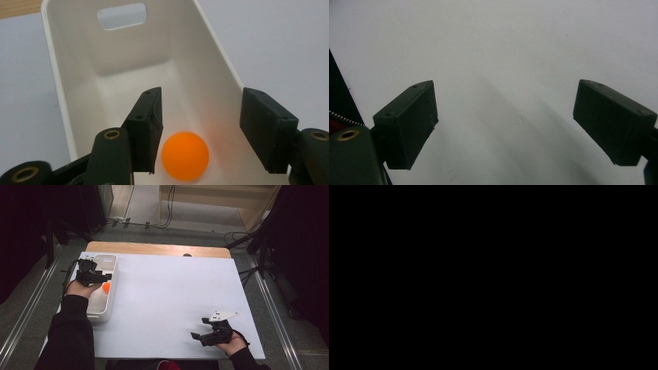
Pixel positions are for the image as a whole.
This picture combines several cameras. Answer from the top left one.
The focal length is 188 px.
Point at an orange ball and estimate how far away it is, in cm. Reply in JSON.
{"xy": [185, 156], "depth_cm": 17.2}
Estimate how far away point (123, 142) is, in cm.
6.8
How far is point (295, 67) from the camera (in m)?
0.244
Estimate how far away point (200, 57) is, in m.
0.147
